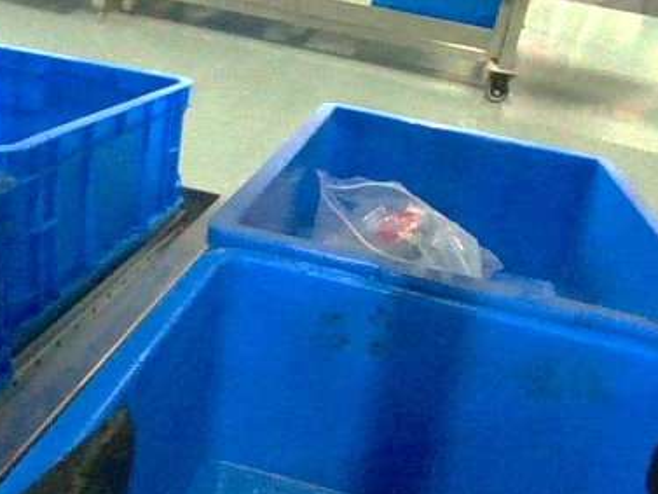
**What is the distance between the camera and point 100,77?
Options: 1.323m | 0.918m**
0.918m

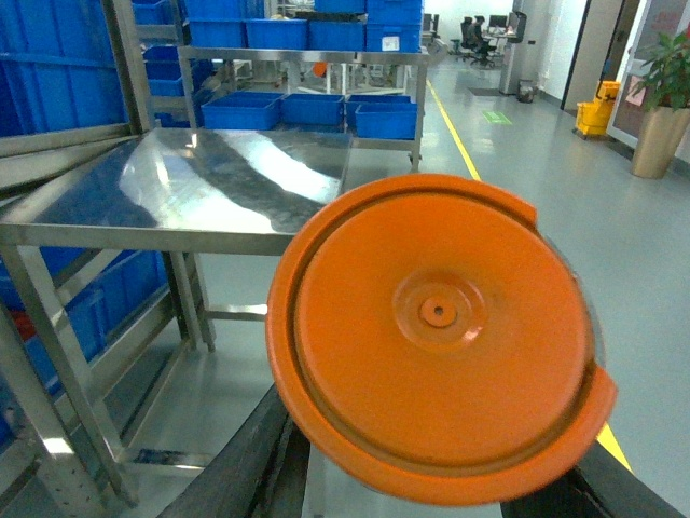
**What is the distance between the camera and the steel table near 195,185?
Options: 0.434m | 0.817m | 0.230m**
0.817m

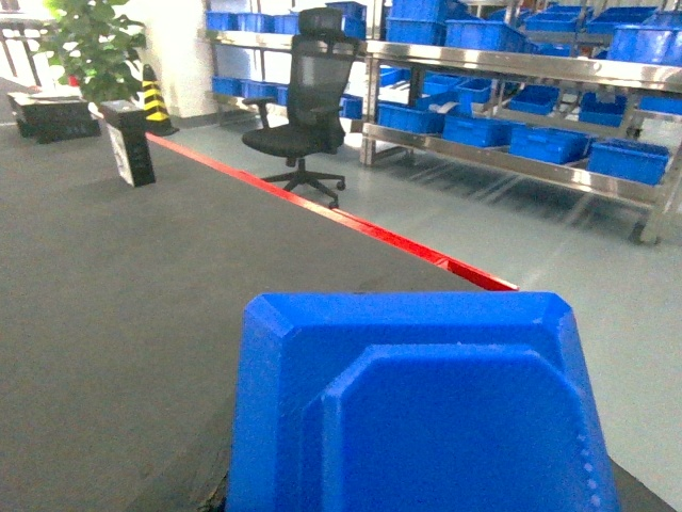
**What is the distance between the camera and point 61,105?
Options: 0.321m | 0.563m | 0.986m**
0.986m

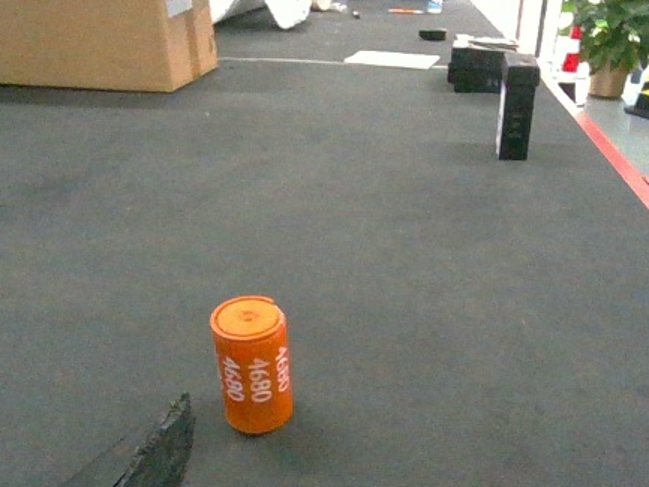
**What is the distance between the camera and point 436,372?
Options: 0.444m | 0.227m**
0.444m

